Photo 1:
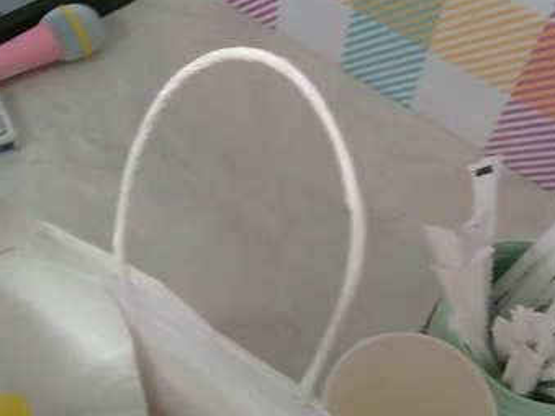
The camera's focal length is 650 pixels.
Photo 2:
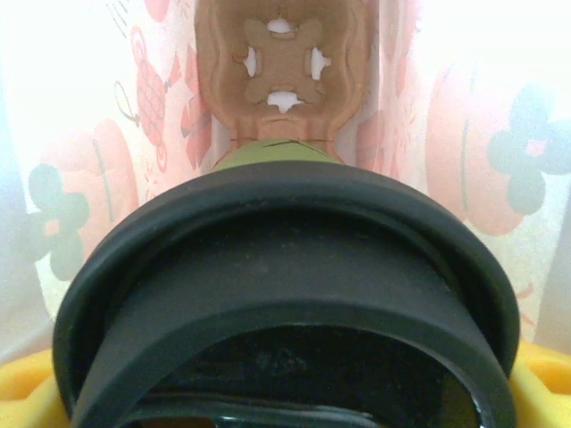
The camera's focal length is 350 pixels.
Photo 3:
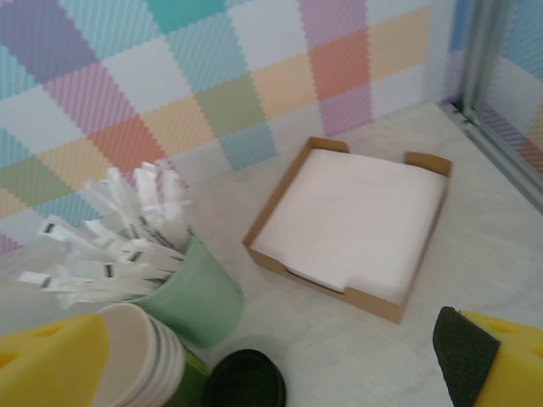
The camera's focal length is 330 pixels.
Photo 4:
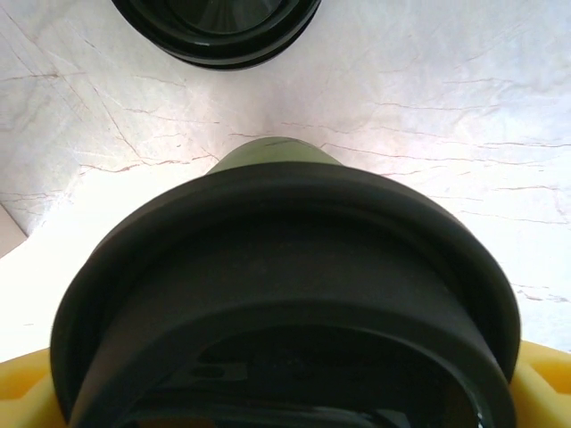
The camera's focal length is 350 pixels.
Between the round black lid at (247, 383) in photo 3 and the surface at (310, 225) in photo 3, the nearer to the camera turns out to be the round black lid at (247, 383) in photo 3.
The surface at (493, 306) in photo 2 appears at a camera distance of 63 mm.
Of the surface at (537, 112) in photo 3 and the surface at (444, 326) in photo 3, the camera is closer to the surface at (444, 326) in photo 3.
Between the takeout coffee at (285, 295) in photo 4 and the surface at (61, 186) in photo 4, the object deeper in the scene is the surface at (61, 186) in photo 4.
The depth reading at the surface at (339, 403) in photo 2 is 63 mm.
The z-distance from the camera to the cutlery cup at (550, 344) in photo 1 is 287 mm.
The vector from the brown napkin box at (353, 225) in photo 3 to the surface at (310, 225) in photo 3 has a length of 55 mm.
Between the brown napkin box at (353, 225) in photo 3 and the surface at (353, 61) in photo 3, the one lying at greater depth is the surface at (353, 61) in photo 3.
